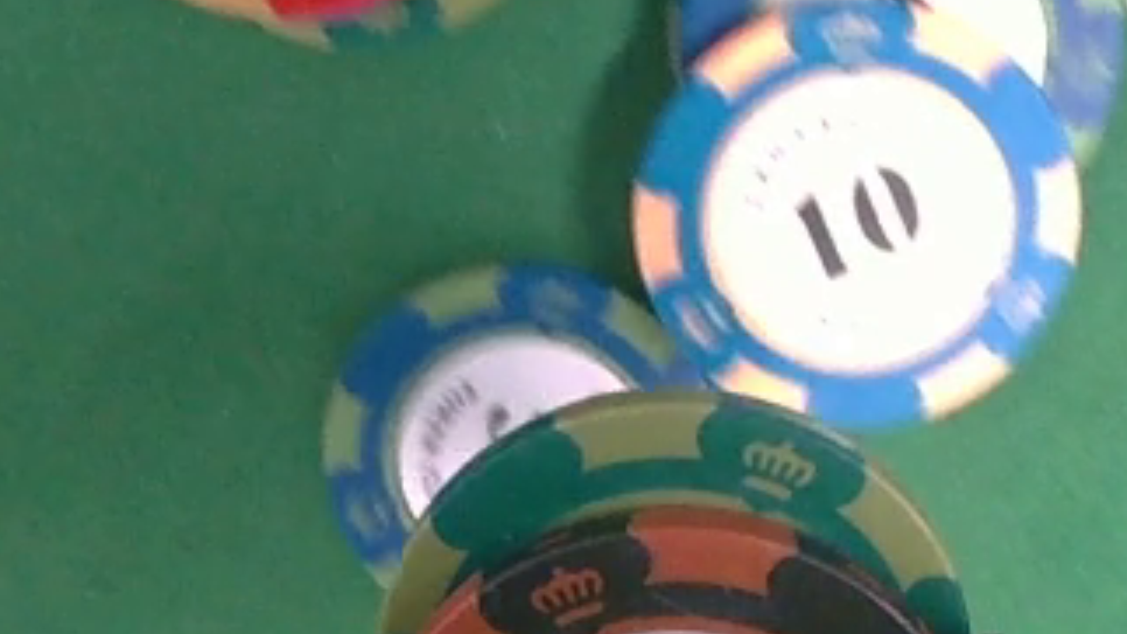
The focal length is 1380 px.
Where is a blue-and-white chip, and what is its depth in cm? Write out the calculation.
Location: (488, 348)
Opposite edges: (331, 483), (616, 292)
Size in the image = √((616 - 331)² + (483 - 292)²) = 343 px
Physical size ≈ 3.5 cm
Distance from the camera = focal length · physical size / size in the image = 1380 · 3.5 / 343 = 14.1 cm
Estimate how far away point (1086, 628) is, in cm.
14.5
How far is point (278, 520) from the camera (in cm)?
14.2
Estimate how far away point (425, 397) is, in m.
0.135
